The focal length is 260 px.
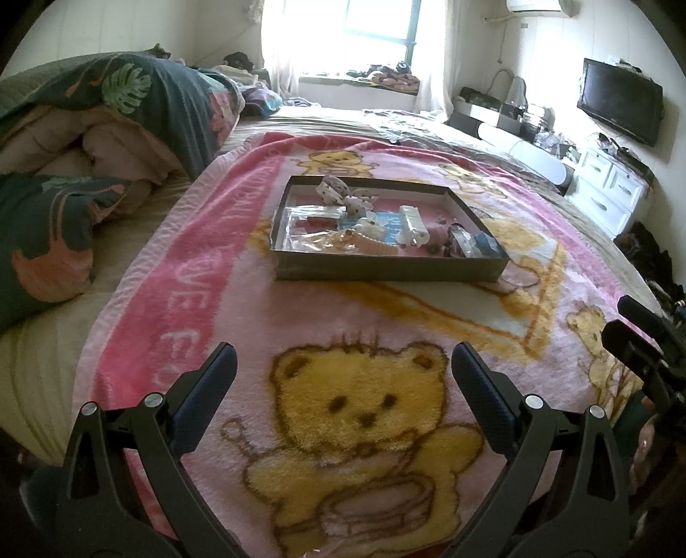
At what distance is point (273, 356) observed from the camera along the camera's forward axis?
20.9 cm

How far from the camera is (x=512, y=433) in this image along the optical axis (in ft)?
0.184

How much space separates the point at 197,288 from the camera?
0.260 m

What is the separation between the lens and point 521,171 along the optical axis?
87.1cm

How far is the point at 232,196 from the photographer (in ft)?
1.401

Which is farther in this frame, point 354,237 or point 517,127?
point 517,127

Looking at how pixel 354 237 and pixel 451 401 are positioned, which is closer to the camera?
pixel 451 401

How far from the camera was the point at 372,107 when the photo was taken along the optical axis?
2461 mm

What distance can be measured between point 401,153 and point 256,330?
681mm

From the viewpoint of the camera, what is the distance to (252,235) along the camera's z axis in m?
0.349

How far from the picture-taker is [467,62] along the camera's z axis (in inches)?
78.97

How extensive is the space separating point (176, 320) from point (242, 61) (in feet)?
9.064

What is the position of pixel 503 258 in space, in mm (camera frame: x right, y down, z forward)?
(207, -20, 295)

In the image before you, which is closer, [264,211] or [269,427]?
[269,427]

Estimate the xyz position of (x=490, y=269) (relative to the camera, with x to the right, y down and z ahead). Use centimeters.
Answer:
(19.1, -0.6, 30.3)

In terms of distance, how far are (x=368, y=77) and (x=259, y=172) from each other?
8.704ft

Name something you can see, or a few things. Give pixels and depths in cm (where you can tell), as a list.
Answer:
- pink bear blanket [206,292]: 25.7 cm
- folded floral duvet [129,112]
- dark blue case [489,248]: 29.8 cm
- white dresser [609,193]
- shallow brown box [386,268]: 28.5 cm
- pale bead string [373,245]

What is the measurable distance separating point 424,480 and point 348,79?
10.036 feet
